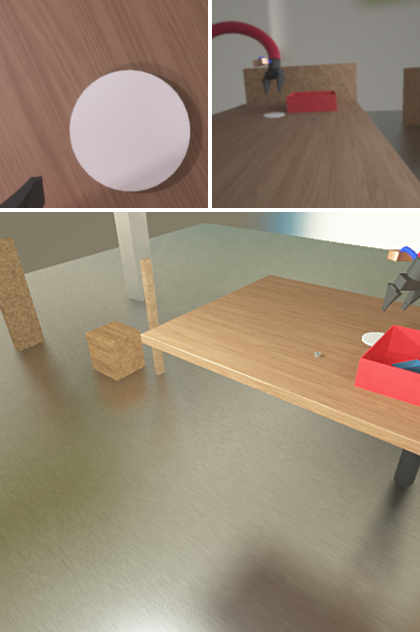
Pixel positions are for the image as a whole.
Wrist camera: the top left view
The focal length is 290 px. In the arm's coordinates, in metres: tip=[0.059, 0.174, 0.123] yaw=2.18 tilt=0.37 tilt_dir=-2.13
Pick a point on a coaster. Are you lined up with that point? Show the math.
Coaster: at (129, 131)
Going straight down, the gripper lands at: (145, 152)
Gap right in the picture ≈ -0.011 m
Gap up in the picture ≈ 0.015 m
Picture right, in the arm's axes = (cos(yaw), sin(yaw)) = (cos(2.18), sin(2.18)) = (-0.572, 0.820)
Picture up, in the arm's axes = (-sin(yaw), cos(yaw)) = (-0.820, -0.572)
Move = gap right * picture right + gap up * picture up = -0.011 * (-0.572, 0.820) + 0.015 * (-0.820, -0.572) = (-0.006, -0.018) m
New position = tip + move = (0.059, 0.174) + (-0.006, -0.018) = (0.053, 0.156) m
Length of the move = sqrt((-0.006)^2 + (-0.018)^2) = 0.019 m
Lined up (within 0.02 m)? 0.019 < 0.02, so yes
